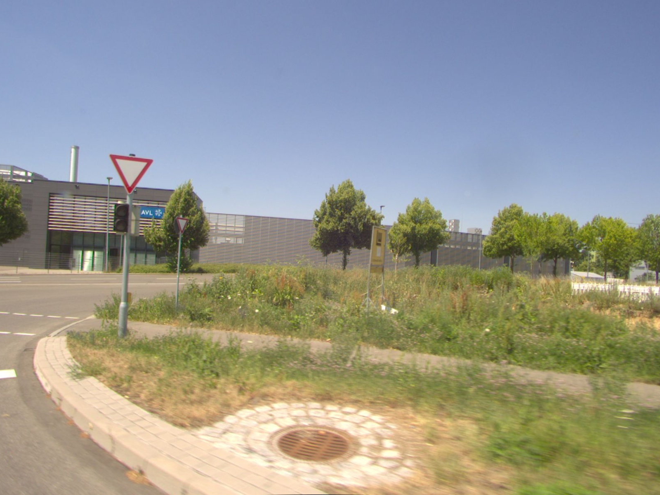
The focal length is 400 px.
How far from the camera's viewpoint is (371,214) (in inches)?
1752

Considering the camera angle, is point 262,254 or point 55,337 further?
point 262,254

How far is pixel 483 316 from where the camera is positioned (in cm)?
1105

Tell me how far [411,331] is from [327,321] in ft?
8.80

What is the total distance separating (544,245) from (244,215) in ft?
132

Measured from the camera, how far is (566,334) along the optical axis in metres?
9.69

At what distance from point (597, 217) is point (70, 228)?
7240 centimetres

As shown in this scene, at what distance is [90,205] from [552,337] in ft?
197

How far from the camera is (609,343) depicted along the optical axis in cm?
905

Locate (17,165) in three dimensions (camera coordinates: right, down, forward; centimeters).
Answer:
(-5397, -1363, 6825)

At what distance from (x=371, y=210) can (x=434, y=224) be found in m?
8.98

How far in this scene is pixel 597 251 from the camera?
184 ft

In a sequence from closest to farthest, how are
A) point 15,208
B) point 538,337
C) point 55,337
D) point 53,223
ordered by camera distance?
1. point 55,337
2. point 538,337
3. point 15,208
4. point 53,223

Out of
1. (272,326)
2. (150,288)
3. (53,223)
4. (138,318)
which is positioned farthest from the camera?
(53,223)

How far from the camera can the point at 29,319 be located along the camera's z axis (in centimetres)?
1130

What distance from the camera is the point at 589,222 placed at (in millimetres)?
57901

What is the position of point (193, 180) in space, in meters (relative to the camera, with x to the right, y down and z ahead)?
(-13.21, -6.19, 38.79)

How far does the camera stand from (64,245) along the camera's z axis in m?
59.0

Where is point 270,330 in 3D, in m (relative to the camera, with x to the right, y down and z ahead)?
(-1.69, 2.24, 11.29)

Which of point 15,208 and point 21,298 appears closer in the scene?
point 21,298

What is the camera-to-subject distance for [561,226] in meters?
59.6

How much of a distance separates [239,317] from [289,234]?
49088mm

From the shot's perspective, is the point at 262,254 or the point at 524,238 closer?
the point at 524,238
